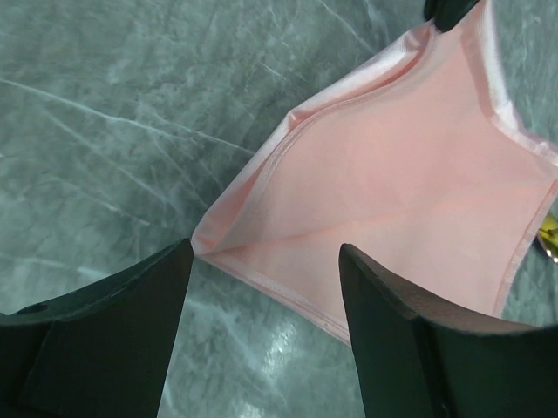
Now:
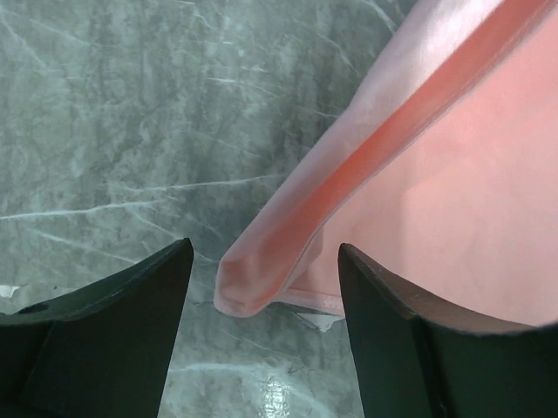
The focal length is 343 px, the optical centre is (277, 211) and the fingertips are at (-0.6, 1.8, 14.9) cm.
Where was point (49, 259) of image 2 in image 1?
[48, 143]
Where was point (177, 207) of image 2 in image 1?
[194, 150]
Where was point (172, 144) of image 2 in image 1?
[210, 98]
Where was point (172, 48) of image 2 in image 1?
[240, 23]
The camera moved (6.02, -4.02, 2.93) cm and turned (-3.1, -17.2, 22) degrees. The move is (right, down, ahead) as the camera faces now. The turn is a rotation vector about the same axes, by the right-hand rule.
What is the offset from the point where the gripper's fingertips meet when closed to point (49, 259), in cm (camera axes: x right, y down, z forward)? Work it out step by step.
Same point in image 1: (48, 143)
Lens distortion: small
With the camera's turn undone = (48, 143) rotated by (3.1, 17.2, -22) degrees = (162, 196)
Disparity in x = 162 - 49 = 113 px
Pixels from centre = 162 - 277 = -115 px
Depth = (focal length × move right - pixels from centre × move ahead) / disparity = (343 × 6.02 - (-115) × 2.93) / 113 = (2064.86 - (-336.95)) / 113 = 2401.81 / 113 = 21.3 cm
Right of the camera ≈ -14.4 cm
Down from the camera ≈ 3.0 cm
Offset = (right, down, depth) - fingertips = (-14.4, 3.0, 21.3) - (-0.6, 1.8, 14.9) = (-13.8, 1.2, 6.4) cm
If I closed now, would that point be between the fingertips? no
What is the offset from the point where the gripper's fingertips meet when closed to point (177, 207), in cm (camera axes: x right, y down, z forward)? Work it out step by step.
Same point in image 1: (194, 150)
Lens distortion: small
With the camera's turn undone = (194, 150) rotated by (3.1, 17.2, -22) degrees = (276, 149)
Disparity in x = 276 - 177 = 99 px
Pixels from centre = 276 - 277 = -1 px
Depth = (focal length × move right - pixels from centre × move ahead) / disparity = (343 × 6.02 - (-1) × 2.93) / 99 = (2064.86 - (-2.93)) / 99 = 2067.79 / 99 = 20.9 cm
Right of the camera = (x - centre x) × depth / focal length = (177 - 277) × 20.9 / 343 = -6.1 cm
Down from the camera = (y - centre y) × depth / focal length = (207 - 211) × 20.9 / 343 = -0.2 cm
Offset = (right, down, depth) - fingertips = (-6.1, -0.2, 20.9) - (-0.6, 1.8, 14.9) = (-5.5, -2.0, 6.0) cm
If I closed now, would that point be between the fingertips? no
